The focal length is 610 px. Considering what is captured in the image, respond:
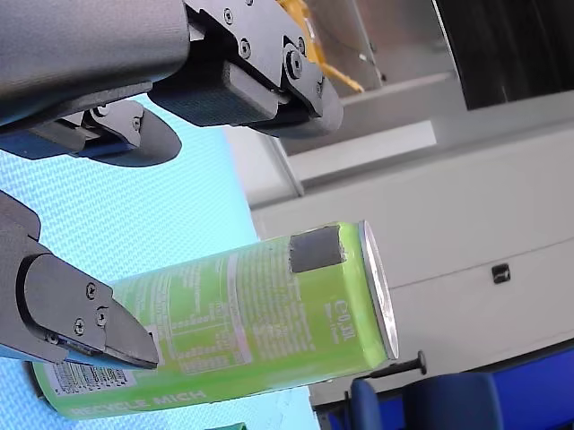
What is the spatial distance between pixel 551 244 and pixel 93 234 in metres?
2.289

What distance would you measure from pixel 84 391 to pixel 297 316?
0.292ft

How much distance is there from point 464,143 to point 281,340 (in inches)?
97.23

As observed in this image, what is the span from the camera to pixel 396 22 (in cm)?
222.2

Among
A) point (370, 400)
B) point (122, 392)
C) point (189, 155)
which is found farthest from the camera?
point (370, 400)

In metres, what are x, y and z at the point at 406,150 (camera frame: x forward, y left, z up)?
(2.524, -0.707, 0.415)

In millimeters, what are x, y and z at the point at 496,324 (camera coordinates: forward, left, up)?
(2275, -1040, -325)

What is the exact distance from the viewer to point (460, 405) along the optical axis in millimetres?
2129

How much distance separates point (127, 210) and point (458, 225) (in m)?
2.121

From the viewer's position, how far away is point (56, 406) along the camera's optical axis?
0.751 ft

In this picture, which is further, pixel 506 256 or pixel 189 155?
pixel 506 256

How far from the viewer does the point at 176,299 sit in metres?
0.212

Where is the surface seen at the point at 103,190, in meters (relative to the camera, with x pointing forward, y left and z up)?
(0.336, 0.079, 0.031)

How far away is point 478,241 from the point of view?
225.6cm

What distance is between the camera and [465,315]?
230.6cm

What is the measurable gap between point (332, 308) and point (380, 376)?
83.69 inches

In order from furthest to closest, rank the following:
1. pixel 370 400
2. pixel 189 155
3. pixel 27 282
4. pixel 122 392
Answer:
pixel 370 400 → pixel 189 155 → pixel 122 392 → pixel 27 282

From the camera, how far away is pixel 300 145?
8.590ft

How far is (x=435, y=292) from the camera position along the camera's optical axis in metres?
2.325

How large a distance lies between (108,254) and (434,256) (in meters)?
2.154

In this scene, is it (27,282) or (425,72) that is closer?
(27,282)

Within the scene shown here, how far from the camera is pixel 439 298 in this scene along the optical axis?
2.325 metres

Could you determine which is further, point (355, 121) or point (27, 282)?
point (355, 121)
